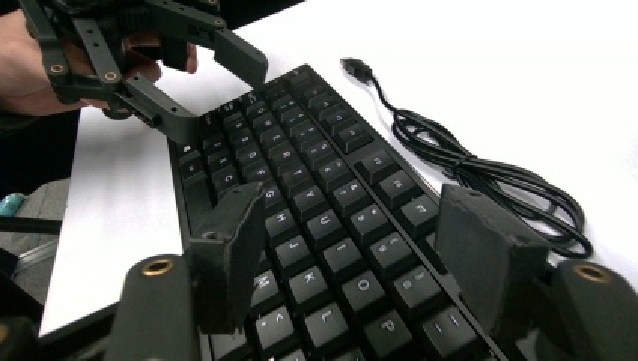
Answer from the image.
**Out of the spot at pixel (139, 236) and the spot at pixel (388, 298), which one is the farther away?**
The spot at pixel (139, 236)

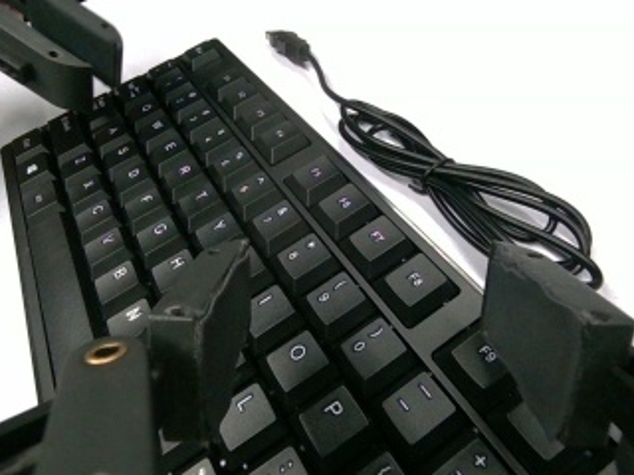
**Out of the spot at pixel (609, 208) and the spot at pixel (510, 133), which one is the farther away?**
The spot at pixel (510, 133)

